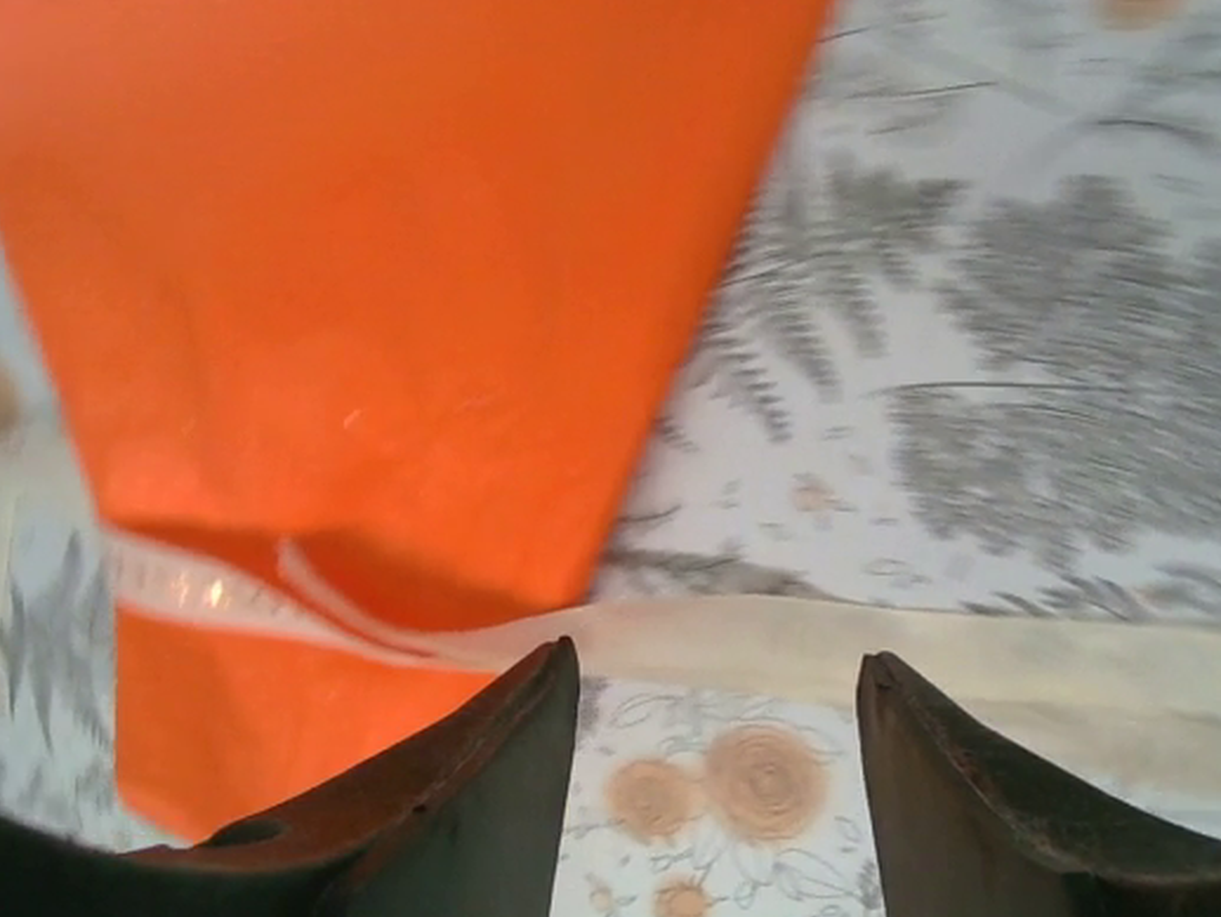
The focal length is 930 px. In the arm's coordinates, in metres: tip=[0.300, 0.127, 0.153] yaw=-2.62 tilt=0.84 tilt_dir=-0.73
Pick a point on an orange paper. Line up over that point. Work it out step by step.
Orange paper: at (368, 255)
Where the gripper would land: (875, 573)
Offset right in the image: about -0.145 m
Offset up in the image: about 0.095 m
Image right, in the arm's axes = (cos(yaw), sin(yaw)) = (cos(-2.62), sin(-2.62)) = (-0.867, -0.498)
Image up, in the arm's axes = (-sin(yaw), cos(yaw)) = (0.498, -0.867)
Move = offset right * image right + offset up * image up = -0.145 * (-0.867, -0.498) + 0.095 * (0.498, -0.867) = (0.173, -0.010) m
Goal = tip + move = (0.300, 0.127) + (0.173, -0.010) = (0.473, 0.117) m
Distance to move = sqrt(0.173^2 + (-0.010)^2) = 0.173 m
Lined up to begin with (within 0.02 m)? 0.173 >= 0.02, so no
